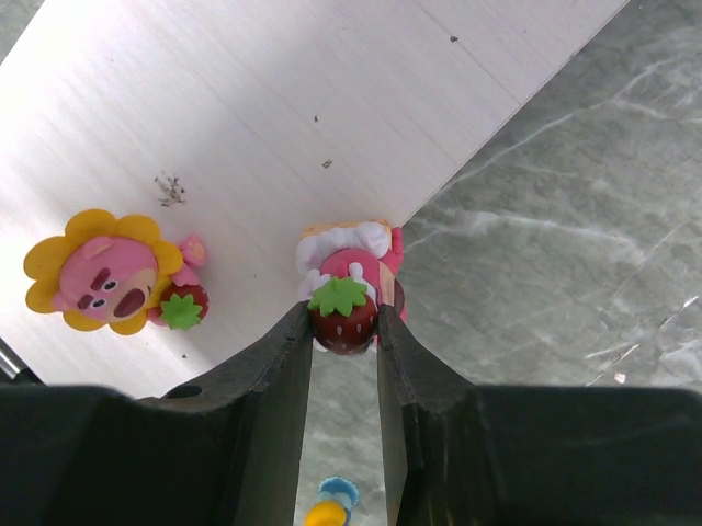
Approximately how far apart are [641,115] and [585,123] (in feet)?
0.094

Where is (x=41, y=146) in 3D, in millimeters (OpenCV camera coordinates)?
(-161, -58, 216)

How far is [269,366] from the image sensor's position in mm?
89

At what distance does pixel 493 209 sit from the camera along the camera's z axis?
0.814 ft

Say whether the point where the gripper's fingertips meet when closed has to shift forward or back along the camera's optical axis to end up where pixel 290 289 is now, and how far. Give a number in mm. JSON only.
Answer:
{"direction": "forward", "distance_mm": 57}

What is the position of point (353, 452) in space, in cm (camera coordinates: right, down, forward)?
(-0.4, 12.5, 28.0)

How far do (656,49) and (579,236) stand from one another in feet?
0.343

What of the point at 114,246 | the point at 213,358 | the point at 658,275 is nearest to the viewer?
the point at 114,246

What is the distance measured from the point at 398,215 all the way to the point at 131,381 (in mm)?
164

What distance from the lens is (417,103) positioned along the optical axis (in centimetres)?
18.6

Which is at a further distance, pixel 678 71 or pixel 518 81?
pixel 678 71

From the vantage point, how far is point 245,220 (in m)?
0.205

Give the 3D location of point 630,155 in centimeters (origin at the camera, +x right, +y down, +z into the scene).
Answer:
(14.8, -5.8, 23.4)

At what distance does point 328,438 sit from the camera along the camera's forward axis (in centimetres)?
28.2

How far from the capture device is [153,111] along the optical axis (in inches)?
8.06

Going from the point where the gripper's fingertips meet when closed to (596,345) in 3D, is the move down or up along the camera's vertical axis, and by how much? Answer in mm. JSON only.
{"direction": "down", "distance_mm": 31}

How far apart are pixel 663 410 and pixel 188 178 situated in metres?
0.210

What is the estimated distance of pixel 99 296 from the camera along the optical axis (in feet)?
0.539

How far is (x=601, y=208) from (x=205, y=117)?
214 millimetres

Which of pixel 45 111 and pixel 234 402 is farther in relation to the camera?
pixel 45 111

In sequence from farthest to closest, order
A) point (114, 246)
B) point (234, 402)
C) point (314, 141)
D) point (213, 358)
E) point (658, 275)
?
1. point (658, 275)
2. point (213, 358)
3. point (314, 141)
4. point (114, 246)
5. point (234, 402)

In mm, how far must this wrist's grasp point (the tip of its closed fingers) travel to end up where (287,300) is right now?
64

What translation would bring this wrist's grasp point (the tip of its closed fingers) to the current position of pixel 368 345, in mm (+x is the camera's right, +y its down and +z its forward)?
(8, 9, -8)

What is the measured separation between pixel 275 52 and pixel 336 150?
0.170ft

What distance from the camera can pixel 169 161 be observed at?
20.7 cm

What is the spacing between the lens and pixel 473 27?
0.585 ft

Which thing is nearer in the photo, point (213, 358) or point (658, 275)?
point (213, 358)
